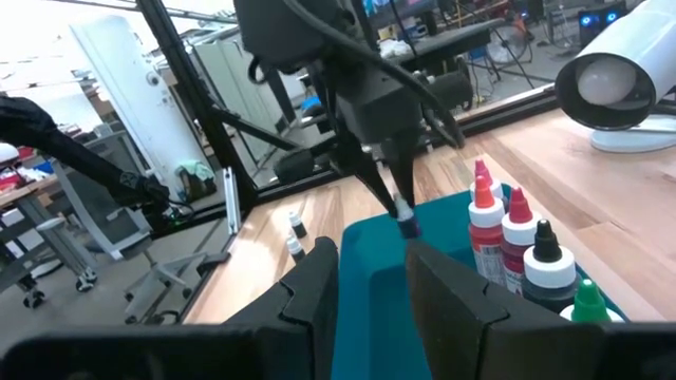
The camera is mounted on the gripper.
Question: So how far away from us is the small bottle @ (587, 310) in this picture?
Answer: 0.155 m.

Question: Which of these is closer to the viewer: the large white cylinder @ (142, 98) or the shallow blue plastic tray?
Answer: The shallow blue plastic tray.

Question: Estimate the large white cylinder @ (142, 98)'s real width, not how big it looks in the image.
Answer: 0.669 m.

